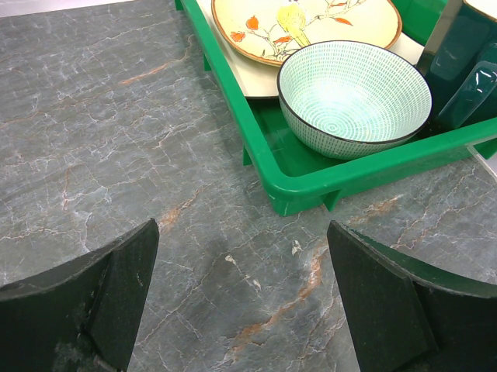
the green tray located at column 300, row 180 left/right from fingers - 3.3 cm right.
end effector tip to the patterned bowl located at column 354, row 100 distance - 17.3 cm.
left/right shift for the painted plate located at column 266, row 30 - 2.5 cm right.
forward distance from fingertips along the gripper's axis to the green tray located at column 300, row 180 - 3.5 cm.
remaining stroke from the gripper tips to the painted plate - 25.6 cm.
